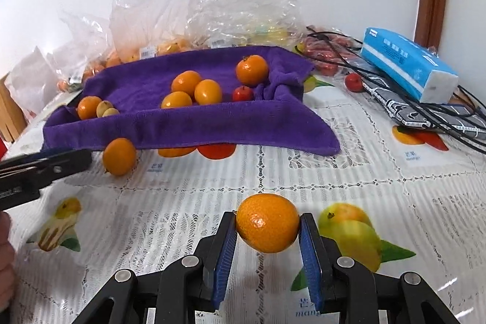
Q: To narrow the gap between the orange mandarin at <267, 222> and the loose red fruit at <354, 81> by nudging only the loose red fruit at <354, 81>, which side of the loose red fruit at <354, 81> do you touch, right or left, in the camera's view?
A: right
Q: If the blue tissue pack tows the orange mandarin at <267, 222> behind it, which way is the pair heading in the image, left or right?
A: right
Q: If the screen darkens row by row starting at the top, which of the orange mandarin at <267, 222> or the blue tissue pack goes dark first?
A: the blue tissue pack
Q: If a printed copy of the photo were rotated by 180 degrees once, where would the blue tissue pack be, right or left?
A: left
